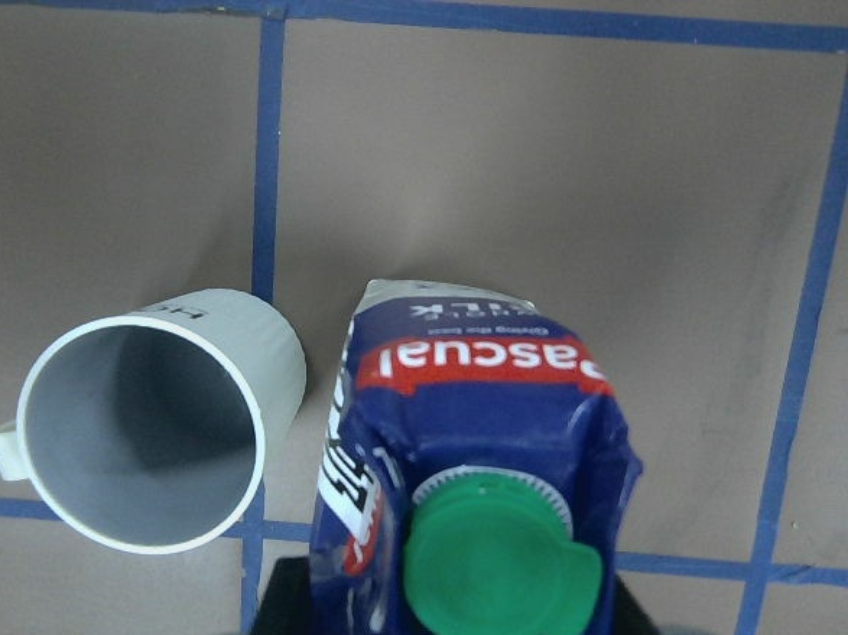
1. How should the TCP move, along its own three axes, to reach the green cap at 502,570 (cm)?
0.8 to the right, then 2.4 up, then 4.2 back
